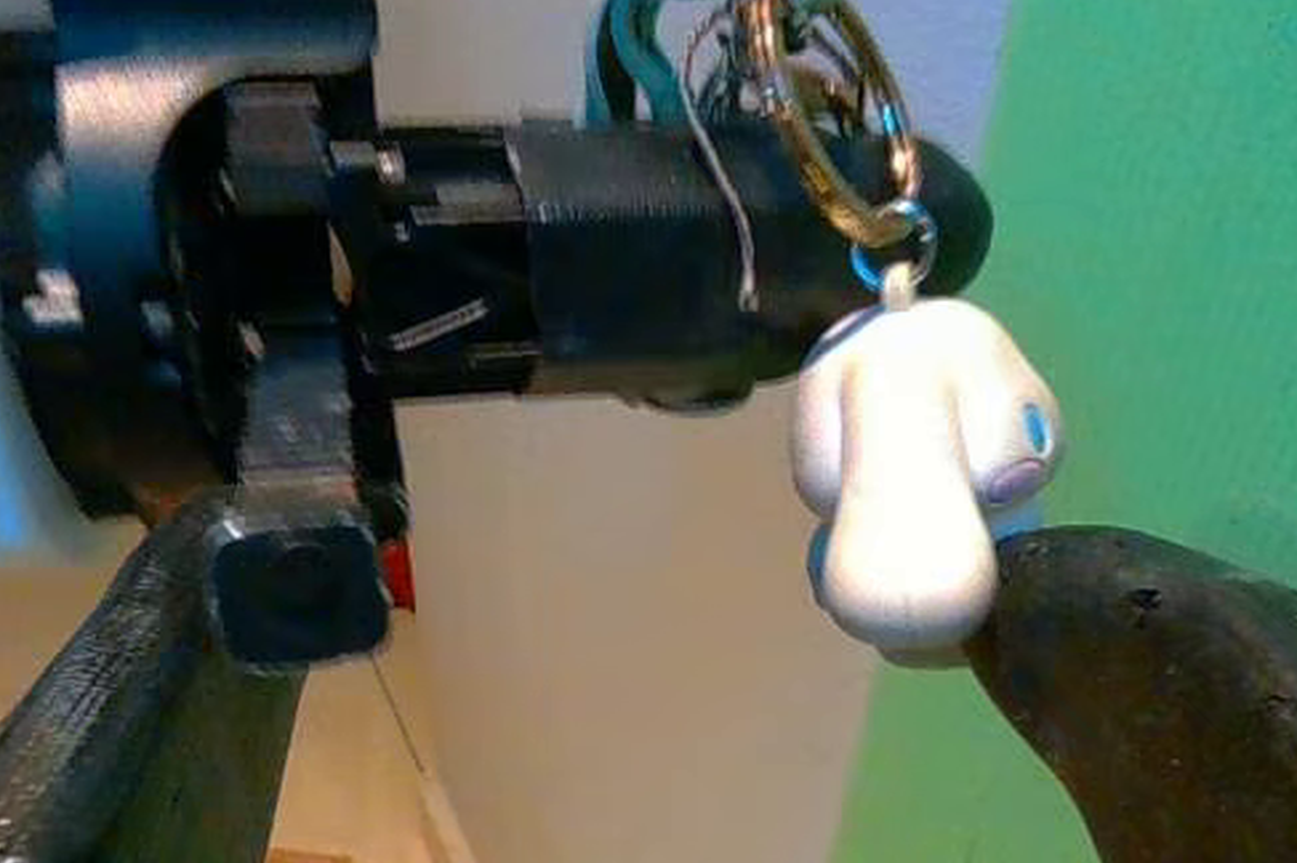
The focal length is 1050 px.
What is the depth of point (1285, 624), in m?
0.07
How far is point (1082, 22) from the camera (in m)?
0.20
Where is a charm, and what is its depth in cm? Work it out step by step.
Location: (920, 486)
Endpoints: (833, 615), (984, 313)
Size in pixels = √((984 − 833)² + (615 − 313)²) = 338 px
Physical size ≈ 3.3 cm
Distance = focal length × physical size ÷ size in pixels = 1050 × 3.3 ÷ 338 = 10.3 cm
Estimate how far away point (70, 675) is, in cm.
6.9
